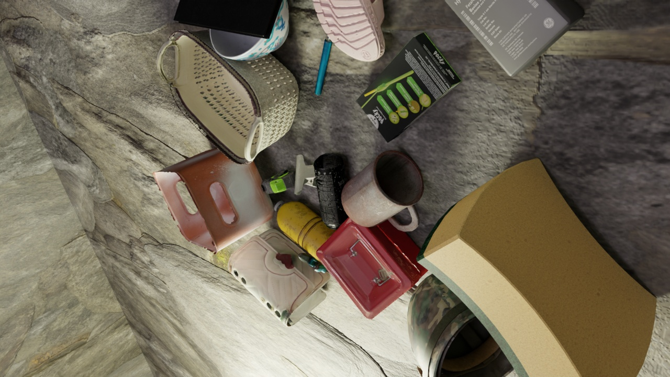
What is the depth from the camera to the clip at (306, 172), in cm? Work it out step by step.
Edge pixels: (300, 154), (297, 195)
Actual size across the line of sight ≈ 7.5 cm
Size in the image = sqrt((300 - 297)^2 + (195 - 154)^2) = 41 px
Focal length ≈ 480 px
Distance = focal length * actual size / size in the image = 480 * 7.5 / 41 = 87.8 cm
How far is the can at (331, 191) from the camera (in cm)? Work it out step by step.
Edge pixels: (327, 153), (336, 229)
Actual size across the line of sight ≈ 13.8 cm
Size in the image = sqrt((336 - 327)^2 + (229 - 153)^2) = 77 px
Distance = focal length * actual size / size in the image = 480 * 13.8 / 77 = 86.0 cm
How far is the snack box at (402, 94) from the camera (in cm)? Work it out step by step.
Edge pixels: (369, 119), (442, 54)
Actual size across the line of sight ≈ 13.7 cm
Size in the image = sqrt((442 - 369)^2 + (119 - 54)^2) = 98 px
Distance = focal length * actual size / size in the image = 480 * 13.7 / 98 = 67.1 cm
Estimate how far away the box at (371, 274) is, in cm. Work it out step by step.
Edge pixels: (345, 220), (403, 293)
Actual size across the line of sight ≈ 16.3 cm
Size in the image = sqrt((403 - 345)^2 + (293 - 220)^2) = 93 px
Distance = focal length * actual size / size in the image = 480 * 16.3 / 93 = 84.1 cm
